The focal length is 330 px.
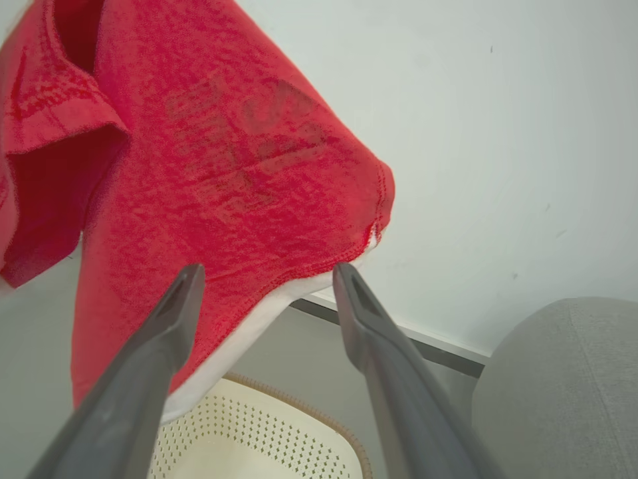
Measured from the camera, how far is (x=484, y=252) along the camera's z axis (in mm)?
597

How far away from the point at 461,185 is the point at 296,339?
466 millimetres

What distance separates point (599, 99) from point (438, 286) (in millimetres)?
360

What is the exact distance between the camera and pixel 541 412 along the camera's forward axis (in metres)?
0.328

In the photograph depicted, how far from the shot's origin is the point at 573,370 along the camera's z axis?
36.4 centimetres

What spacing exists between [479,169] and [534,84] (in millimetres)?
131

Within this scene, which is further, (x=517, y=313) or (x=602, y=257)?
(x=517, y=313)

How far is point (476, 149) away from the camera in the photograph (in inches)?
21.68

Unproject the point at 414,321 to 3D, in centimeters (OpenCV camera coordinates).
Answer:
(20.0, 17.2, 70.1)

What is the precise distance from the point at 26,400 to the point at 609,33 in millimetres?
1045

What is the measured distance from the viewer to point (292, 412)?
418mm

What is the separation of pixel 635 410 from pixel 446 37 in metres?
0.510

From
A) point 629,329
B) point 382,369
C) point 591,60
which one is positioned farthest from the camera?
point 591,60

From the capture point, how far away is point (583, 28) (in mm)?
451

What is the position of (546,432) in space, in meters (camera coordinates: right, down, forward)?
(0.222, 0.187, 0.320)

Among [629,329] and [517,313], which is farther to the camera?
[517,313]

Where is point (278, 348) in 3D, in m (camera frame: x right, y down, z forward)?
(-0.090, 0.248, 0.724)

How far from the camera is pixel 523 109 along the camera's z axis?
20.00 inches

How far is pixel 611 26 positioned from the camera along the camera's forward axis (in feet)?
1.440

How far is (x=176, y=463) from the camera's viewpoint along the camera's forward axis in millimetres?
405

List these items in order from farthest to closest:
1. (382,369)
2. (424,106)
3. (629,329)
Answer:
(424,106), (629,329), (382,369)

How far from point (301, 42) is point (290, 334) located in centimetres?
60.1
